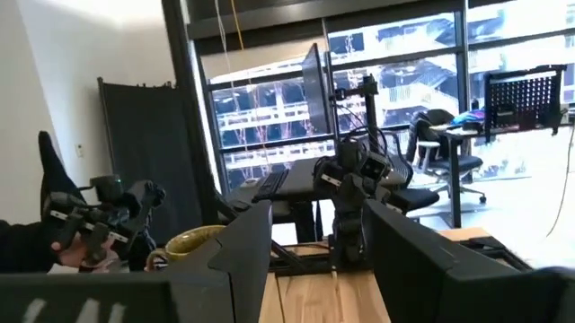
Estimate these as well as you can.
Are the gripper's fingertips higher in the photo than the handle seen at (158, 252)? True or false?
True.

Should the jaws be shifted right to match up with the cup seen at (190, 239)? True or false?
false

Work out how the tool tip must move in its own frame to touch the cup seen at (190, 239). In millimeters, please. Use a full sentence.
The hand-frame displacement from the fingertips to the cup seen at (190, 239) is 179 millimeters to the left, 228 millimeters down and 303 millimeters forward.

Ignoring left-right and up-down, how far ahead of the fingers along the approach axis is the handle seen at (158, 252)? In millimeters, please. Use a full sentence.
The along-axis distance from the fingertips to the handle seen at (158, 252) works out to 279 millimeters.

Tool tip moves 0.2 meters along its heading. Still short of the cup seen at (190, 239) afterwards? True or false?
true

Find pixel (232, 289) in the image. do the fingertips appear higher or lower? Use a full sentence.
In the image, the fingertips appear higher than pixel (232, 289).

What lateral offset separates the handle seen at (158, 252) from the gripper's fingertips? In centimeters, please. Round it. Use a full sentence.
The TCP must translate sideways to align with the handle seen at (158, 252), by 22 centimeters to the left.

